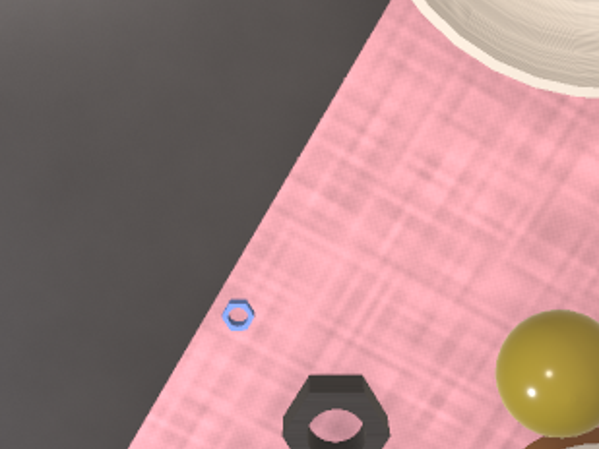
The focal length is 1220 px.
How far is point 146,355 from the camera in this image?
427mm

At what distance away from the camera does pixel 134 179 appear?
1.347ft

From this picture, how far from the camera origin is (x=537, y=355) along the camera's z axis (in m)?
0.39

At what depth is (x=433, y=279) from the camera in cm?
41.7

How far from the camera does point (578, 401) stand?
0.38 meters
